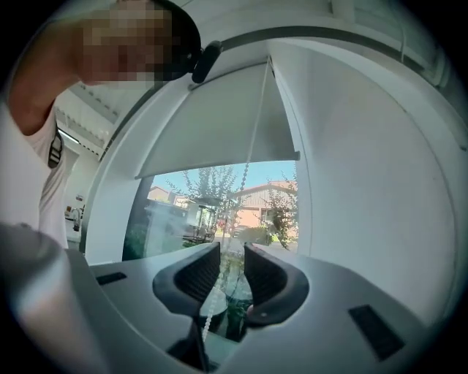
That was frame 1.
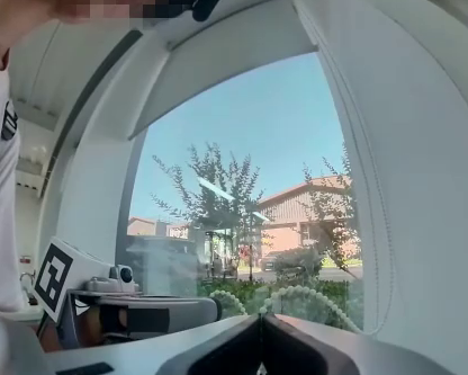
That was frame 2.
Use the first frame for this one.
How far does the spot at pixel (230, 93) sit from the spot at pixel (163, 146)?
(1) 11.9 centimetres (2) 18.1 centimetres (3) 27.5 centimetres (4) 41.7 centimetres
4
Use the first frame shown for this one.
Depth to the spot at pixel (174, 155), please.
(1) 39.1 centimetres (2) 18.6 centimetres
1
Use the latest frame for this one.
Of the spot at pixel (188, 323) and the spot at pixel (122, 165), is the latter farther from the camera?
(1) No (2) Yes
2
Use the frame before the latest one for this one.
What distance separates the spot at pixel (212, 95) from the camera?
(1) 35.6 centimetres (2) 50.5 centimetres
2
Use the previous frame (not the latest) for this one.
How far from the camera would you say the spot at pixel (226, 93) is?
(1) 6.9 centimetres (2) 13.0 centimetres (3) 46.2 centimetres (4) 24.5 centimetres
3
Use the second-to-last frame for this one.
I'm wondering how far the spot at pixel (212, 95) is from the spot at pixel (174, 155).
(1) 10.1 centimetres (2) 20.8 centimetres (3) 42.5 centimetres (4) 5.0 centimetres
3
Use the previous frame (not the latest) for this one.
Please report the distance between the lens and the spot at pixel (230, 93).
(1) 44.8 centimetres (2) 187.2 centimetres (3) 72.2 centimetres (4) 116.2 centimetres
1
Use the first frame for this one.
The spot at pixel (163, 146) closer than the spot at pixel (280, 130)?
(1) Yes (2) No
2
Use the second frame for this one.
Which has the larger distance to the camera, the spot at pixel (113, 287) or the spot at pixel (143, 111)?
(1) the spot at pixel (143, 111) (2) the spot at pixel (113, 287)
1
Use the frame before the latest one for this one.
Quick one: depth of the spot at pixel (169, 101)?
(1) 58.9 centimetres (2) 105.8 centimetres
1
